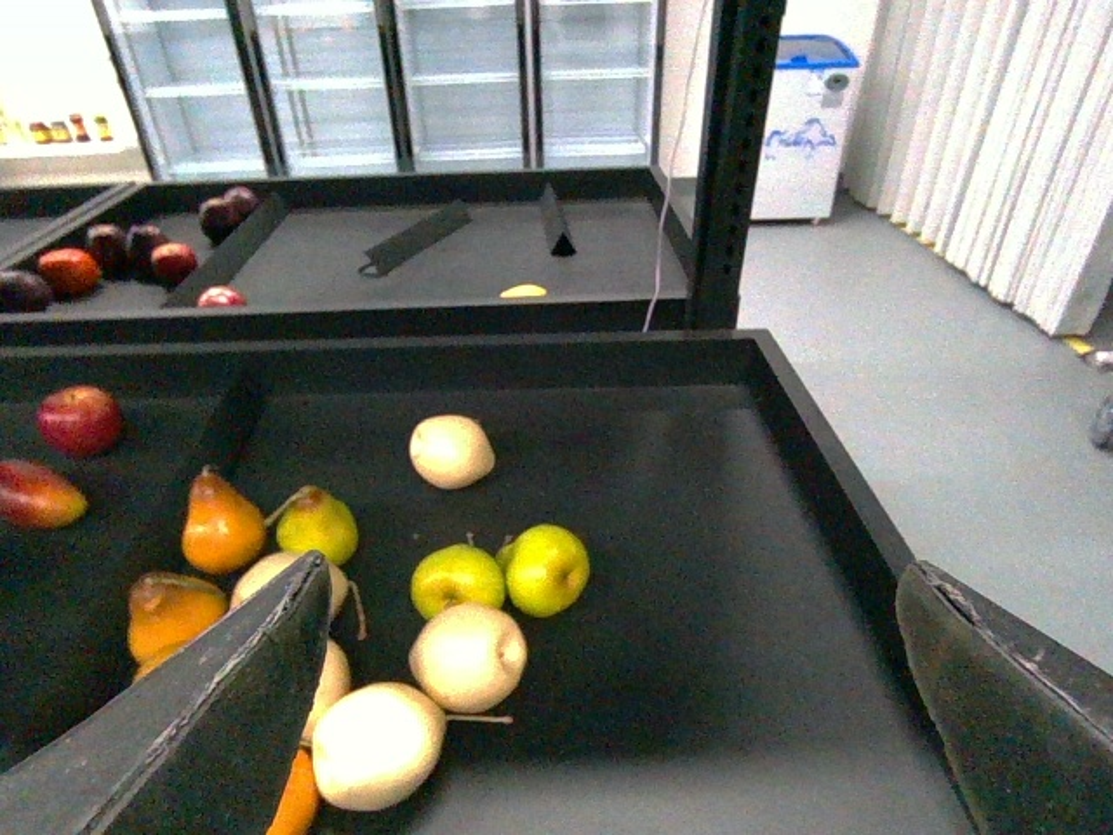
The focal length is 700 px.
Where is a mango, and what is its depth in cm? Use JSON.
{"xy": [35, 493], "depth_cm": 65.4}
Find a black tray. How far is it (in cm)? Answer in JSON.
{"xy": [818, 522], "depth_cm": 69.3}
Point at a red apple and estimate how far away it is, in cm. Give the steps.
Pixel: (79, 420)
Opposite edges: (69, 388), (91, 454)
Apparent size = sqrt((91 - 69)**2 + (454 - 388)**2) = 70 px
Physical size ~ 7.9 cm
Distance from the camera = focal length * physical size / apparent size = 700 * 7.9 / 70 = 79.0 cm
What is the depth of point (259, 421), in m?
0.865
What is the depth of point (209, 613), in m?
0.544
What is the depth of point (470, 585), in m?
0.573
